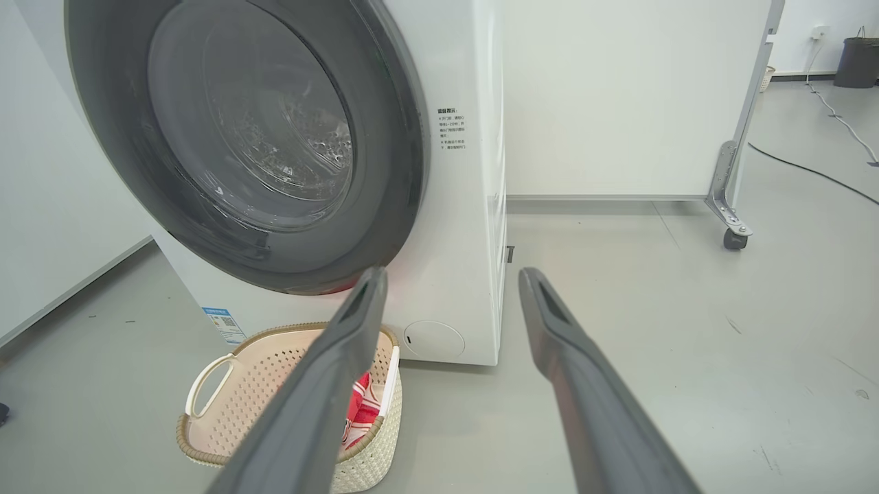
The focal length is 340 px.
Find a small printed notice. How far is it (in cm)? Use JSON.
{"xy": [453, 125], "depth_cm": 37.0}
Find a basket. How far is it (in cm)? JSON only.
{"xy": [264, 359], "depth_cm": 58.0}
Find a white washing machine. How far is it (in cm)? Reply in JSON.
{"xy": [294, 115], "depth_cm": 43.8}
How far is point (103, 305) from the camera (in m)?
0.981
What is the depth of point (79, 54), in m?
0.377
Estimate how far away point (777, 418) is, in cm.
48.9
